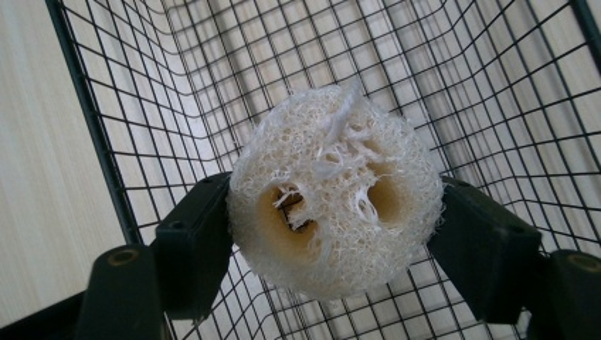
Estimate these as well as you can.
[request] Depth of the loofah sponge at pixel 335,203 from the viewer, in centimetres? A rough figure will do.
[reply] ~8 cm
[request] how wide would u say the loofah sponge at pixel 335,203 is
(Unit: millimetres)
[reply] ~53 mm
